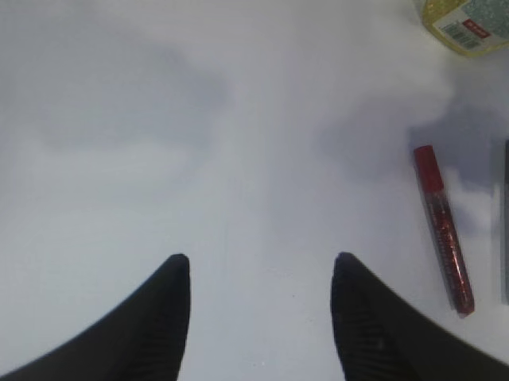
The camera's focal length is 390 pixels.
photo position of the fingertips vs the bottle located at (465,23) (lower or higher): lower
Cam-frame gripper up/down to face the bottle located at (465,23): up
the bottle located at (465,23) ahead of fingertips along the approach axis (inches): 6.9
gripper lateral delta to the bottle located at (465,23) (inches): right by 5.2
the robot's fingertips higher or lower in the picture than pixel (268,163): lower
